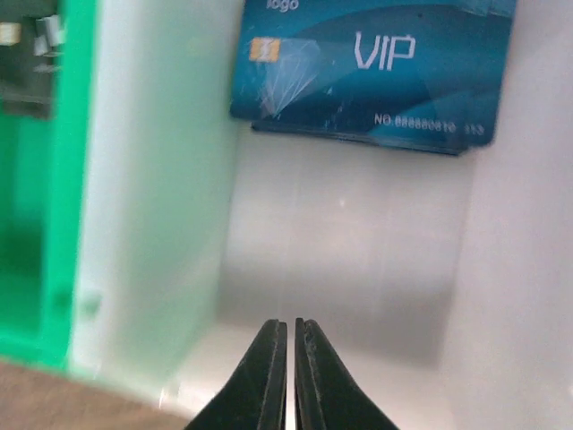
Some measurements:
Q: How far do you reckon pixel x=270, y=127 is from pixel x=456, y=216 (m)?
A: 0.082 metres
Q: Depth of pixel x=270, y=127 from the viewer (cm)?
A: 13.4 centimetres
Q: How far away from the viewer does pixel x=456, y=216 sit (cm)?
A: 14.0 centimetres
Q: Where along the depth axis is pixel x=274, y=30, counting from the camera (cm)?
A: 13.0 centimetres
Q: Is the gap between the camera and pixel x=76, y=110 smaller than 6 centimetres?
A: no
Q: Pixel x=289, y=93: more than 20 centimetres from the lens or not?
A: no
